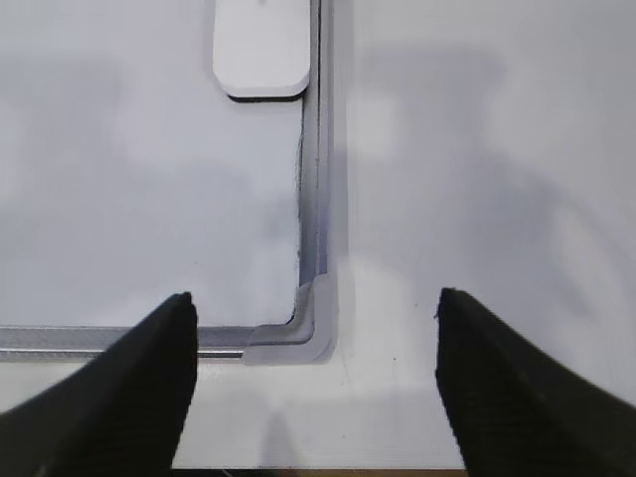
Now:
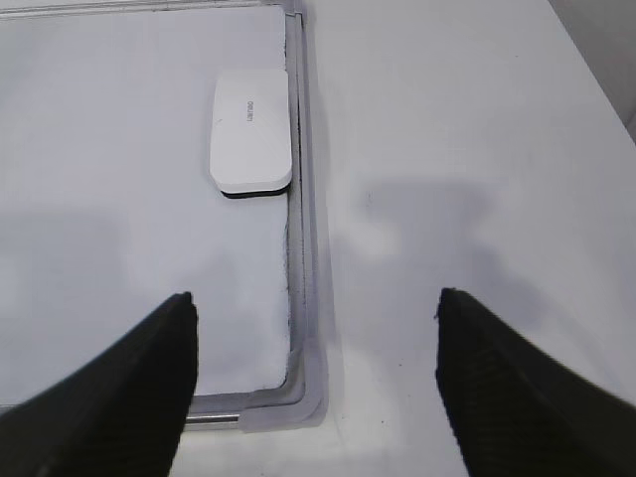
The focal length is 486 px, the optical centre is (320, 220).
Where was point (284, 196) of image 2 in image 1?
[299, 103]
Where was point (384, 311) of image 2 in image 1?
[403, 245]
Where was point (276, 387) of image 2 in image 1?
[283, 323]
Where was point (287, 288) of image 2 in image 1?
[298, 215]
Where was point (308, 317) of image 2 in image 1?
[320, 249]
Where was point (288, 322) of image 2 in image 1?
[298, 253]
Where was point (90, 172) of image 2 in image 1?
[75, 58]
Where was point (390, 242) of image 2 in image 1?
[416, 166]
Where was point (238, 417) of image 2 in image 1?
[241, 354]
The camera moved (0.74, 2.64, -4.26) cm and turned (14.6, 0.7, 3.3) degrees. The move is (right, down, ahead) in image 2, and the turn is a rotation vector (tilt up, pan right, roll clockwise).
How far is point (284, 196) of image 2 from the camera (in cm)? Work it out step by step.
Match in image 1: (299, 103)
Lens distortion: small
With the camera's turn undone = (299, 103) rotated by (-14.6, -0.7, -3.3) degrees = (291, 230)
Disparity in y = 230 - 196 = 34 px
Pixels from centre = 230 - 220 = 10 px
Depth = (focal length · move down - pixels from centre · move ahead) / disparity = (486 · 2.64 - 10 · (-4.26)) / 34 = (1283.04 - (-42.6)) / 34 = 1325.64 / 34 = 39.0 cm
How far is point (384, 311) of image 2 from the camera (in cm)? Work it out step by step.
Match in image 1: (403, 245)
Lens distortion: small
With the camera's turn undone = (403, 245) rotated by (-14.6, -0.7, -3.3) degrees = (406, 368)
Disparity in y = 368 - 311 = 57 px
Pixels from centre = 368 - 220 = 148 px
Depth = (focal length · move down - pixels from centre · move ahead) / disparity = (486 · 2.64 - 148 · (-4.26)) / 57 = (1283.04 - (-630.48)) / 57 = 1913.52 / 57 = 33.6 cm
